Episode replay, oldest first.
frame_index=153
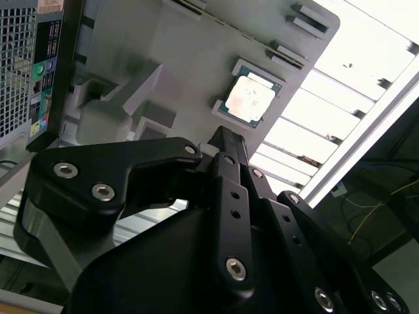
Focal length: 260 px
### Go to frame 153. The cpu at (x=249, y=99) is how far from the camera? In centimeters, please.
27.5

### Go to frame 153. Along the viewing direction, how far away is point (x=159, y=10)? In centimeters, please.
24.7

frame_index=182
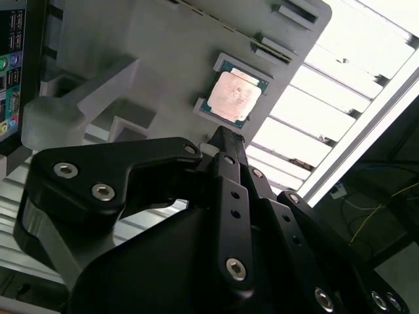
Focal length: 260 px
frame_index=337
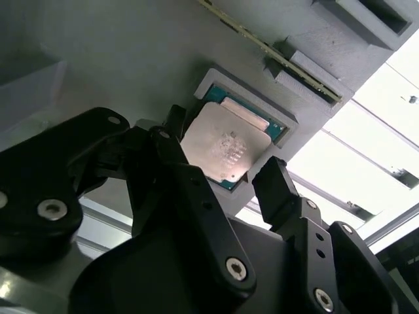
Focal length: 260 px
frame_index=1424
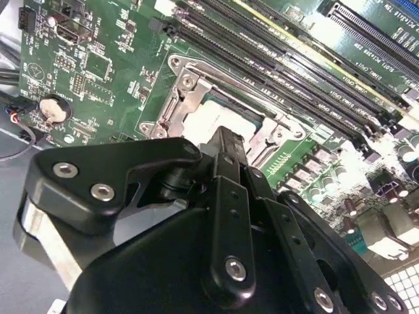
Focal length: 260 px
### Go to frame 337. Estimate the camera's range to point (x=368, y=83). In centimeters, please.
14.5

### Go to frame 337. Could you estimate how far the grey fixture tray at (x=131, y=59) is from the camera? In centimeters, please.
13.7

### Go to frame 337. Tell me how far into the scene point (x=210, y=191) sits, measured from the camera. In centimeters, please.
8.5

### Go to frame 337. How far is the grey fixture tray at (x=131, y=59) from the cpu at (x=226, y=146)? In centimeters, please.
6.9

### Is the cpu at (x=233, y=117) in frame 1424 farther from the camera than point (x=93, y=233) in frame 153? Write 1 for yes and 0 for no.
1

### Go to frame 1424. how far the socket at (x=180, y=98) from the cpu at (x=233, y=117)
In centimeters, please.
3.7

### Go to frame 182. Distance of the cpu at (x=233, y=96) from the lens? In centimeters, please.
25.1

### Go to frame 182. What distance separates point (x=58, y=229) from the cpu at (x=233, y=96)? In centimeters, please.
20.9

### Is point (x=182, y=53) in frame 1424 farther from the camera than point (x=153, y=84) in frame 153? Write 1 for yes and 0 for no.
0

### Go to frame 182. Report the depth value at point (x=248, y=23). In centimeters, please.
23.0

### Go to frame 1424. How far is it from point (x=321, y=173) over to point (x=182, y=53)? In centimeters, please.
13.1

